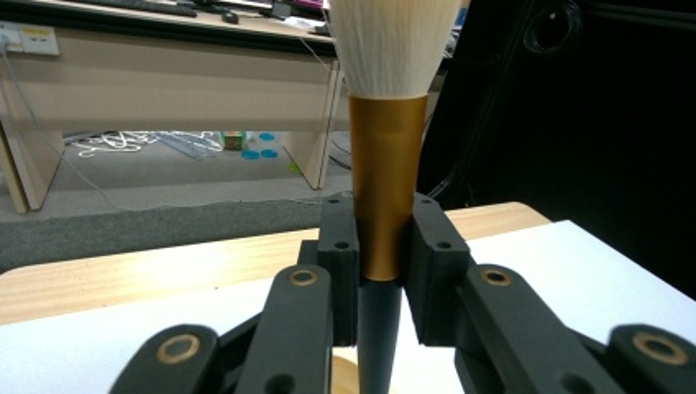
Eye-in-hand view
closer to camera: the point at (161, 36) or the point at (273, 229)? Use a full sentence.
Of the point at (161, 36) and the point at (273, 229), nearest the camera position is the point at (161, 36).
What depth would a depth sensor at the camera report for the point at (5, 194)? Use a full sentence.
The point at (5, 194) sits 1.44 m from the camera.
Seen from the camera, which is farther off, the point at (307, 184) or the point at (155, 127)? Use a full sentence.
Of the pair the point at (307, 184) and the point at (155, 127), the one farther out is the point at (307, 184).
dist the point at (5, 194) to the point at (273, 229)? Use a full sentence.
distance from the point at (5, 194) to the point at (273, 229) is roughly 1.09 m
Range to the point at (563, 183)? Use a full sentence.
Seen from the camera, the point at (563, 183) lies at a depth of 1.17 m.
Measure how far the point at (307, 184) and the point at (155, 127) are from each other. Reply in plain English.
Straight-line distance, the point at (307, 184) to the point at (155, 127): 0.81 m.
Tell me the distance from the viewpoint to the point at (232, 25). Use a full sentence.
The camera sees the point at (232, 25) at a depth of 1.32 m.
